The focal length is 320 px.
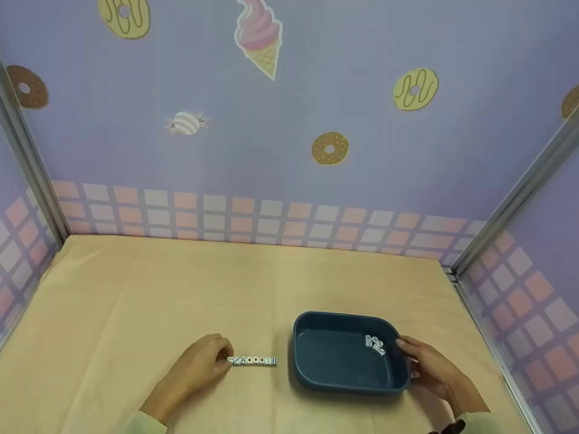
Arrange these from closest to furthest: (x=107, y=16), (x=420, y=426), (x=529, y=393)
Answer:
(x=107, y=16), (x=420, y=426), (x=529, y=393)

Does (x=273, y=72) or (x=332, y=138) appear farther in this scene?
(x=332, y=138)

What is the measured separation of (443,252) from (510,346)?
0.292 m

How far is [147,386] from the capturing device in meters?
0.611

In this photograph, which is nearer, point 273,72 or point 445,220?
point 273,72

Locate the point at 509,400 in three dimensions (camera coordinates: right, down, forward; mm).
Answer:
(489, 409, 737)

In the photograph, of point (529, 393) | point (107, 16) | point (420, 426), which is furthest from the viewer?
point (529, 393)

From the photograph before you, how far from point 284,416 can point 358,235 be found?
0.523 metres

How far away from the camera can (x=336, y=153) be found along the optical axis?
77.3 cm

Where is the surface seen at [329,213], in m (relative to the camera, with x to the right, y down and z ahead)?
(0.110, -0.010, 0.896)

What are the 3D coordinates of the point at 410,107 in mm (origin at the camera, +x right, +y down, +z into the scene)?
(260, -238, 714)

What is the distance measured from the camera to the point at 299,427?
1.996 ft

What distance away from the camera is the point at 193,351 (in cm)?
60.0

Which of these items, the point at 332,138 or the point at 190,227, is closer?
the point at 332,138

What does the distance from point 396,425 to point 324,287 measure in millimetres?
343

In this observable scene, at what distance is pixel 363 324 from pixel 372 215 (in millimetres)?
297

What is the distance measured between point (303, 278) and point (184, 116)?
1.700 feet

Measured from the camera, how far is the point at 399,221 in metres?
0.929

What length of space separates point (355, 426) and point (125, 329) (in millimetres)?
536

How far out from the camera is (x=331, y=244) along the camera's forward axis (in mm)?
974

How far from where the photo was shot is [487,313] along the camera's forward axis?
951mm

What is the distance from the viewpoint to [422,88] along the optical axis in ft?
2.258

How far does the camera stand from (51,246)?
2.736ft
